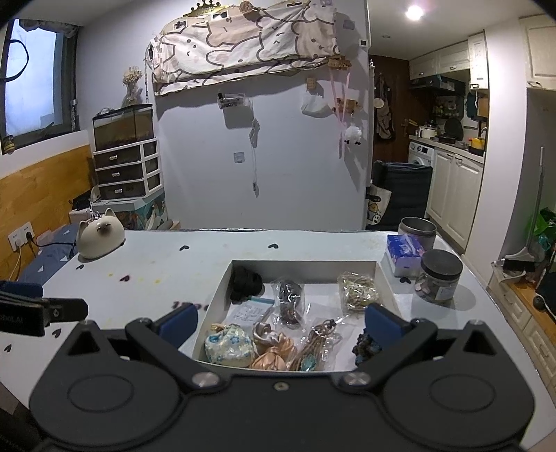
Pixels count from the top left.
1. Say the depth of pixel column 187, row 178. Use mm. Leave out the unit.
1362
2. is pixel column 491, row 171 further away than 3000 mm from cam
No
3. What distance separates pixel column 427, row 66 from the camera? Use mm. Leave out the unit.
2096
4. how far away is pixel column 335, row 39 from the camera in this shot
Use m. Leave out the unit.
0.909
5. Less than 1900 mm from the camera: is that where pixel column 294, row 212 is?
Yes
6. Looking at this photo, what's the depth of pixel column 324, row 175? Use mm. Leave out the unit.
1303
